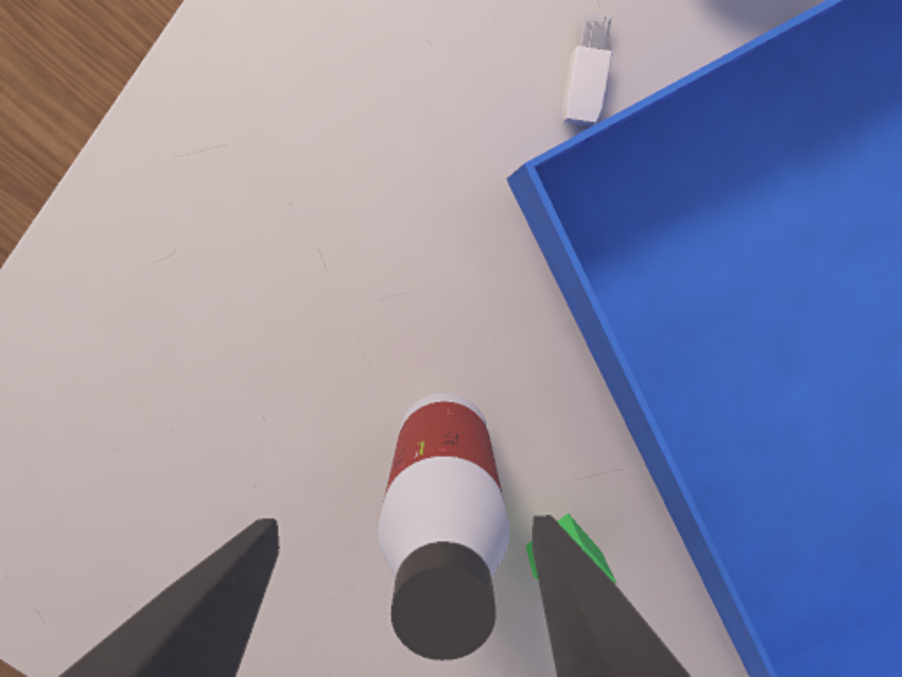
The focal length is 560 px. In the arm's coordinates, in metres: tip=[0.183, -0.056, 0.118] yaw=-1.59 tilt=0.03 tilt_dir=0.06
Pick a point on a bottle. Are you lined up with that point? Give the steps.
Bottle: pixel (443, 528)
Spot straight below the gripper: (426, 375)
Gap right in the picture ≈ 0.009 m
Gap up in the picture ≈ -0.018 m
Picture right, in the arm's axes = (cos(yaw), sin(yaw)) = (cos(-1.59), sin(-1.59)) = (-0.019, -1.000)
Picture up, in the arm's axes = (-sin(yaw), cos(yaw)) = (1.000, -0.019)
Move = gap right × picture right + gap up × picture up = 0.009 × (-0.019, -1.000) + (-0.018) × (1.000, -0.019) = (-0.018, -0.009) m
New position = tip + move = (0.183, -0.056) + (-0.018, -0.009) = (0.165, -0.065) m
Distance to move = √((-0.018)² + (-0.009)²) = 0.02012 m
Lined up (within 0.02 m)? 0.02012 ≥ 0.02, so no
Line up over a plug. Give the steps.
Plug: pixel (587, 73)
Spot straight below the gripper: (426, 375)
Gap right in the picture ≈ 0.076 m
Gap up in the picture ≈ 0.143 m
Picture right, in the arm's axes = (cos(yaw), sin(yaw)) = (cos(-1.59), sin(-1.59)) = (-0.019, -1.000)
Picture up, in the arm's axes = (-sin(yaw), cos(yaw)) = (1.000, -0.019)
Move = gap right × picture right + gap up × picture up = 0.076 × (-0.019, -1.000) + 0.143 × (1.000, -0.019) = (0.142, -0.079) m
New position = tip + move = (0.183, -0.056) + (0.142, -0.079) = (0.325, -0.135) m
Distance to move = √(0.142² + (-0.079)²) = 0.162 m
Lined up to begin with (within 0.02 m)? 0.162 ≥ 0.02, so no
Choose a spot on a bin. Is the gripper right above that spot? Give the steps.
Bin: pixel (756, 323)
Spot straight below the gripper: (426, 375)
Gap right in the picture ≈ 0.170 m
Gap up in the picture ≈ 0.026 m
Picture right, in the arm's axes = (cos(yaw), sin(yaw)) = (cos(-1.59), sin(-1.59)) = (-0.019, -1.000)
Picture up, in the arm's axes = (-sin(yaw), cos(yaw)) = (1.000, -0.019)
Move = gap right × picture right + gap up × picture up = 0.170 × (-0.019, -1.000) + 0.026 × (1.000, -0.019) = (0.023, -0.170) m
New position = tip + move = (0.183, -0.056) + (0.023, -0.170) = (0.206, -0.226) m
Distance to move = √(0.023² + (-0.170)²) = 0.172 m
Lined up (within 0.02 m)? 0.172 ≥ 0.02, so no
